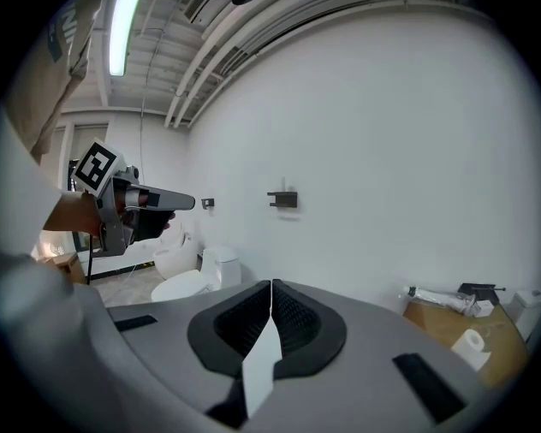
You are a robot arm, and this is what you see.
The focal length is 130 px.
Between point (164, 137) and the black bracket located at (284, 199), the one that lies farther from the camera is point (164, 137).
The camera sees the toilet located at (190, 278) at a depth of 35.3 inches.
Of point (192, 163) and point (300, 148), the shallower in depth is point (300, 148).
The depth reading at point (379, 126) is 17.1 inches.
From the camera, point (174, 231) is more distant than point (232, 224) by 31.0 inches.
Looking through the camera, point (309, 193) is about 29.0 inches away.
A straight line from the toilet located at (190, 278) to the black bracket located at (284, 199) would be 38.0 inches long.
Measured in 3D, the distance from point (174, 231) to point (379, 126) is 115.8 inches.
